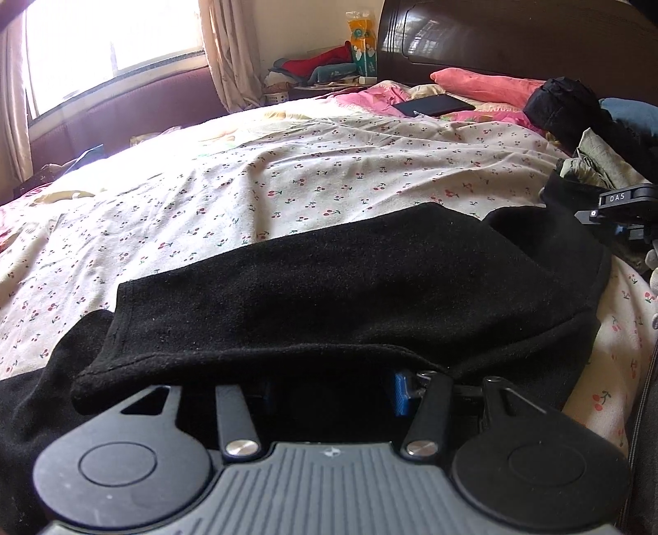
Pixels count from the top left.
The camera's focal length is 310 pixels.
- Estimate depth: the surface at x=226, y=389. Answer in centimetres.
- 9.1 centimetres
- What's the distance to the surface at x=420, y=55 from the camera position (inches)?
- 40.5 inches
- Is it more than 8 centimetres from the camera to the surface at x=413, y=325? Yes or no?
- yes
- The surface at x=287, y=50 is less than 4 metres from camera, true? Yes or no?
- yes
